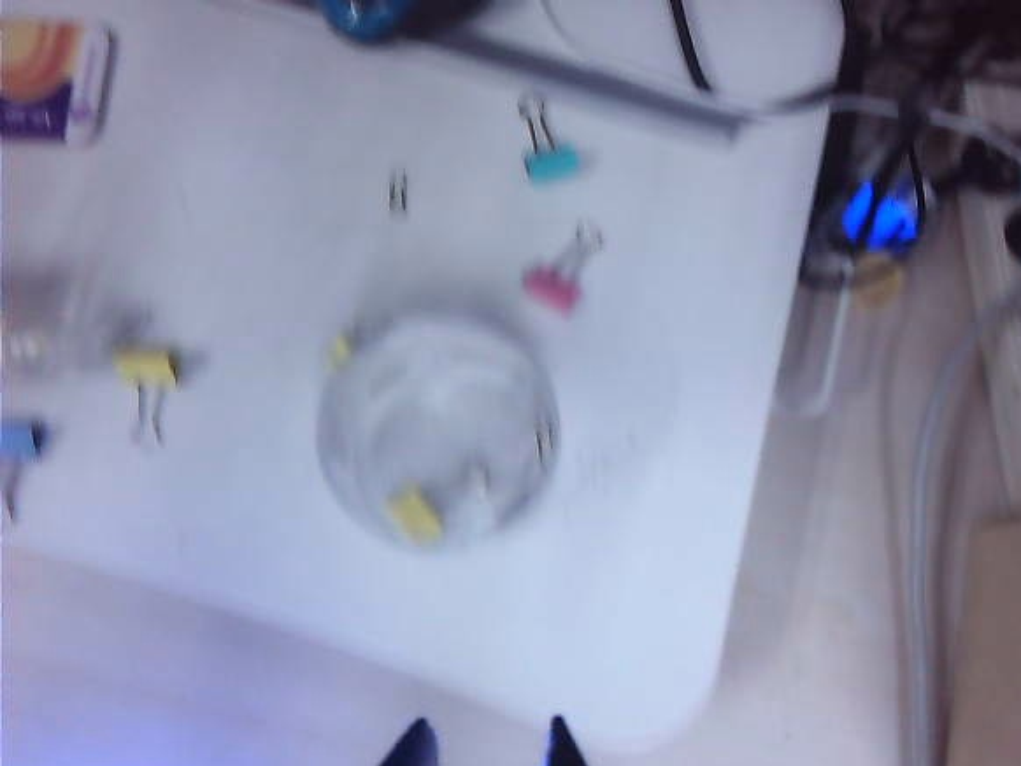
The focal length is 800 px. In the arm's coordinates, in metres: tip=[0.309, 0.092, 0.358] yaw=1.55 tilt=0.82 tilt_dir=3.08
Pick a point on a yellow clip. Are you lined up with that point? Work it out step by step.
Yellow clip: pixel (407, 509)
Going straight down, the gripper lands at: (528, 662)
Gap right in the picture ≈ -0.059 m
Gap up in the picture ≈ 0.068 m
Picture right, in the arm's axes = (cos(yaw), sin(yaw)) = (cos(1.55), sin(1.55)) = (0.021, 1.000)
Picture up, in the arm's axes = (-sin(yaw), cos(yaw)) = (-1.000, 0.021)
Move = gap right × picture right + gap up × picture up = -0.059 × (0.021, 1.000) + 0.068 × (-1.000, 0.021) = (-0.069, -0.058) m
New position = tip + move = (0.309, 0.092) + (-0.069, -0.058) = (0.240, 0.034) m
Length of the move = √((-0.069)² + (-0.058)²) = 0.090 m
Lined up (within 0.02 m)? 0.090 ≥ 0.02, so no
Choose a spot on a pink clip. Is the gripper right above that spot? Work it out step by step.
Pink clip: pixel (551, 284)
Going straight down, the gripper lands at: (528, 662)
Gap right in the picture ≈ 0.005 m
Gap up in the picture ≈ 0.180 m
Picture right, in the arm's axes = (cos(yaw), sin(yaw)) = (cos(1.55), sin(1.55)) = (0.021, 1.000)
Picture up, in the arm's axes = (-sin(yaw), cos(yaw)) = (-1.000, 0.021)
Move = gap right × picture right + gap up × picture up = 0.005 × (0.021, 1.000) + 0.180 × (-1.000, 0.021) = (-0.180, 0.009) m
New position = tip + move = (0.309, 0.092) + (-0.180, 0.009) = (0.129, 0.101) m
Length of the move = √((-0.180)² + 0.009²) = 0.180 m
Lined up (within 0.02 m)? 0.180 ≥ 0.02, so no
